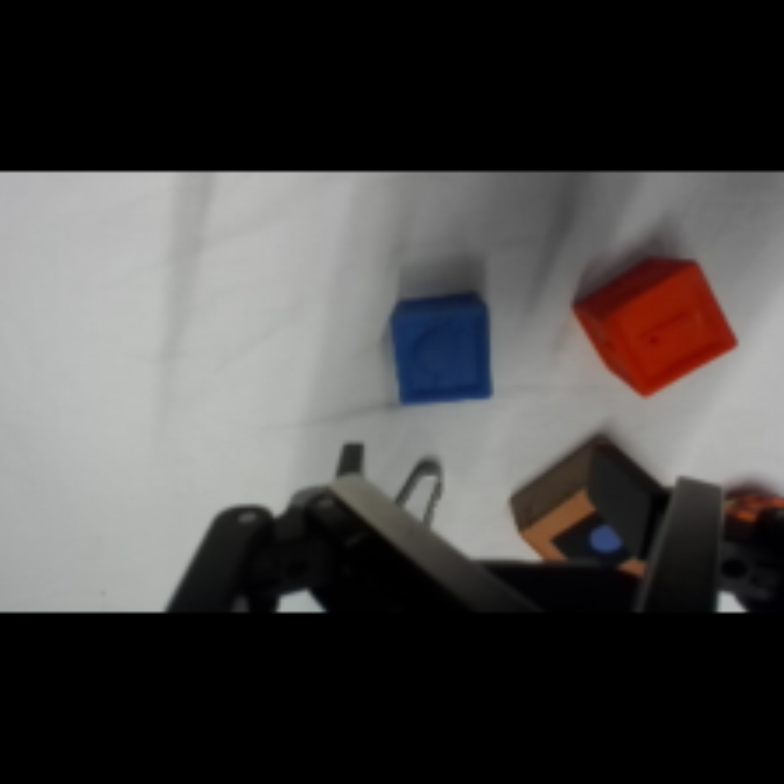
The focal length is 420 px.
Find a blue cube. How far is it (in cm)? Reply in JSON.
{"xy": [442, 344], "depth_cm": 24.5}
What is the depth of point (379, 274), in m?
0.283
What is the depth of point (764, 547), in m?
0.101
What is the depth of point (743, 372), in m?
0.285
